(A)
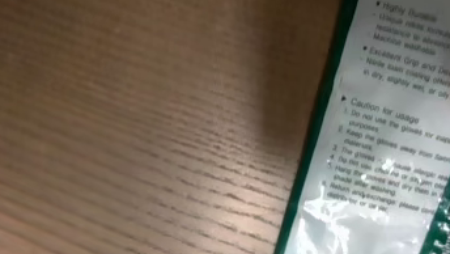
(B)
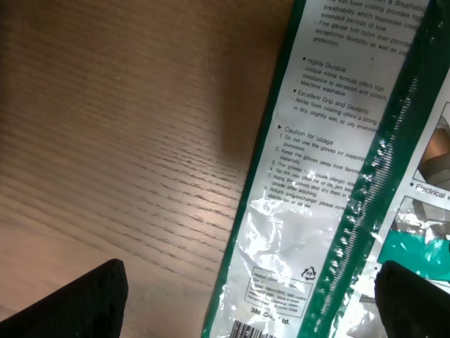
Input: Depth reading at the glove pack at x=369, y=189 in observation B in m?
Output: 0.146
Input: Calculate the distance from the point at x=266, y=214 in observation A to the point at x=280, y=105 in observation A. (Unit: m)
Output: 0.045
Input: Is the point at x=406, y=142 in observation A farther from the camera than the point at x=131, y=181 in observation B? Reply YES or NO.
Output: NO
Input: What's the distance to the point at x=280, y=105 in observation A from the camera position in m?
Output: 0.164
